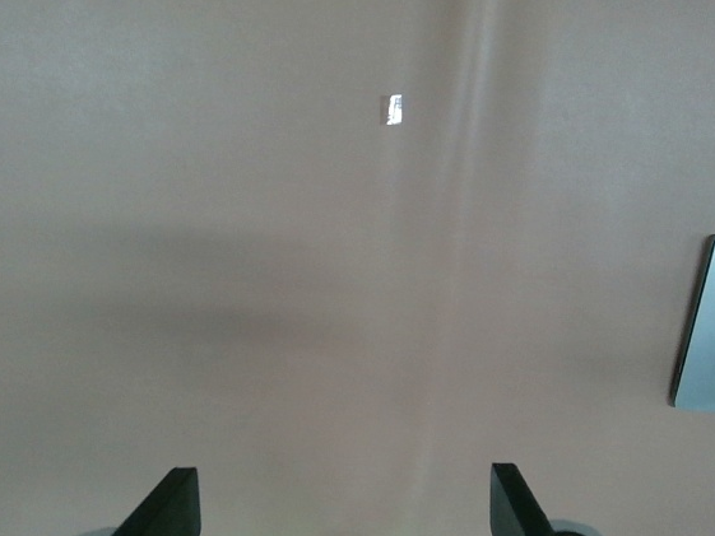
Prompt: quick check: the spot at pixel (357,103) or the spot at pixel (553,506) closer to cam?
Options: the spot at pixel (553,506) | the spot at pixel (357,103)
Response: the spot at pixel (357,103)

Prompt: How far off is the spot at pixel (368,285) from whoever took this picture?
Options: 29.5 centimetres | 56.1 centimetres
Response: 56.1 centimetres

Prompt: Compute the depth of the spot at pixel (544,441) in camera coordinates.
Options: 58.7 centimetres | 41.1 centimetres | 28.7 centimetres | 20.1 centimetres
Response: 58.7 centimetres

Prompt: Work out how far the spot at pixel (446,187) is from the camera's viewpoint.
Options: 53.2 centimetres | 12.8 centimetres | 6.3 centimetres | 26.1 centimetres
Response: 53.2 centimetres

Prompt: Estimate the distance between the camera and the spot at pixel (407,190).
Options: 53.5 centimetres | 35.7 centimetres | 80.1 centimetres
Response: 53.5 centimetres

